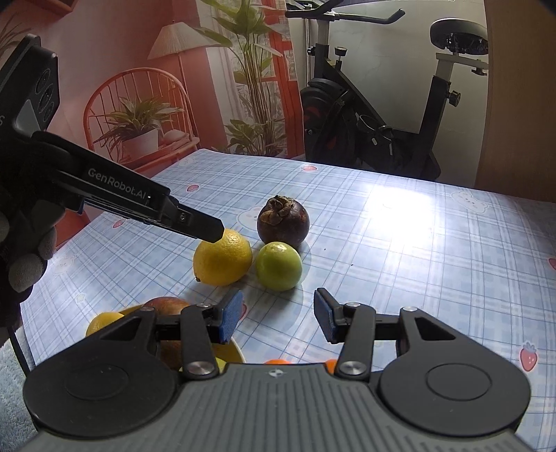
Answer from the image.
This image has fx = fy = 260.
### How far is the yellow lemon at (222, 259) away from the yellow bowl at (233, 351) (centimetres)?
Looks like 9.2 cm.

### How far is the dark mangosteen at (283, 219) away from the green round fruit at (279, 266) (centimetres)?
Looks like 5.8 cm.

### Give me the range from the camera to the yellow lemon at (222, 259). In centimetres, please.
24.5 cm, roughly.

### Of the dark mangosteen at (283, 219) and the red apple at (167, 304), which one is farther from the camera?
The dark mangosteen.

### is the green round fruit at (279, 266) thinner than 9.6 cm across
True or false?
True

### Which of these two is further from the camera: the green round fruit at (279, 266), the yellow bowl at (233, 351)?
It would be the green round fruit.

